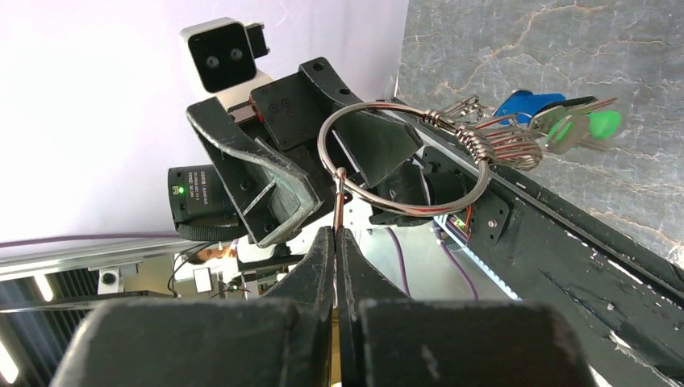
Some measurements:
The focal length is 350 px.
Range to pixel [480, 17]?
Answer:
457 millimeters
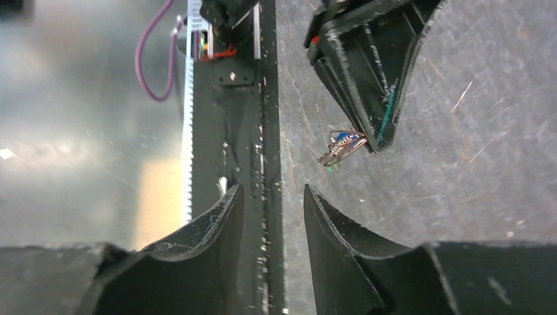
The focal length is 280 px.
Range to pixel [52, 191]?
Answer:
444 millimeters
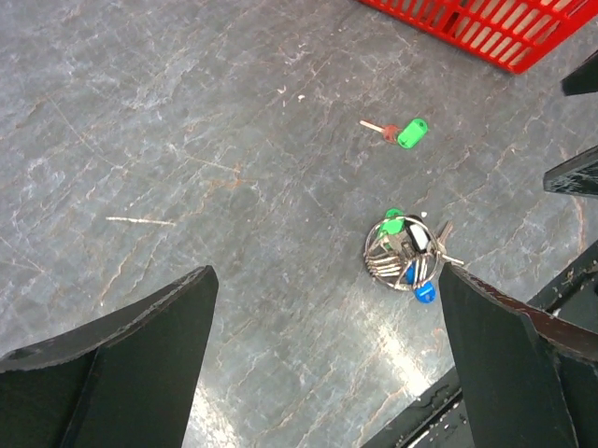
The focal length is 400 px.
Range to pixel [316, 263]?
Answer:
434 millimeters
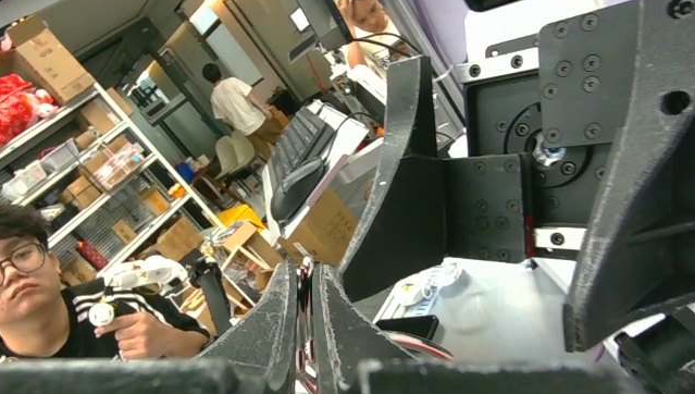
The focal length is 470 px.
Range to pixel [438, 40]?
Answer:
680 millimeters
